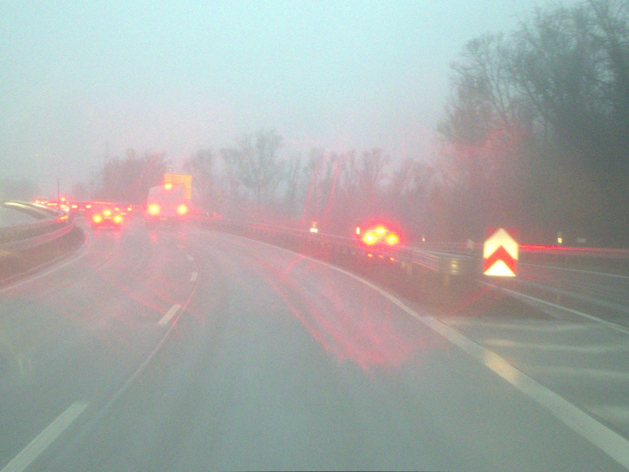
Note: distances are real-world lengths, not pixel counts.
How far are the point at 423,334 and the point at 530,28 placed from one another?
5000 mm

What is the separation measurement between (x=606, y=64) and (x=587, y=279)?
130 inches

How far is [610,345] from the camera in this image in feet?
67.9

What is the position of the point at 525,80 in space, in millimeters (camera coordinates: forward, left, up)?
(20891, -3275, 2407)

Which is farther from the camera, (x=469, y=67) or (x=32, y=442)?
(x=469, y=67)

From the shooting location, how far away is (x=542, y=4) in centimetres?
2058

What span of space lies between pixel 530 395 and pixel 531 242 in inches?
93.1

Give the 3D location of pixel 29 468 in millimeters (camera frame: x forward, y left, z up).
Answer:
(8132, 1717, -1388)

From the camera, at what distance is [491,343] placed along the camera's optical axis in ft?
69.0

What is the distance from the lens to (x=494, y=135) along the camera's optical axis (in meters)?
21.0

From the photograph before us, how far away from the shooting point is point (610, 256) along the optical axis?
20780 mm

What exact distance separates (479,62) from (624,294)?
4212 millimetres

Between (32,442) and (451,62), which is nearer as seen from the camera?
(32,442)

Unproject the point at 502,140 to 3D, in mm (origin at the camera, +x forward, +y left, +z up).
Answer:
(21014, -2932, 1488)

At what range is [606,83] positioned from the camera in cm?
2076

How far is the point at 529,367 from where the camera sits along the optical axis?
2102cm

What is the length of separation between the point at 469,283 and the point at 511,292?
0.66m

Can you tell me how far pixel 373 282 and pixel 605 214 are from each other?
3740 mm

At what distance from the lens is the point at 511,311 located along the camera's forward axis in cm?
2106

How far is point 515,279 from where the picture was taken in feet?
69.1
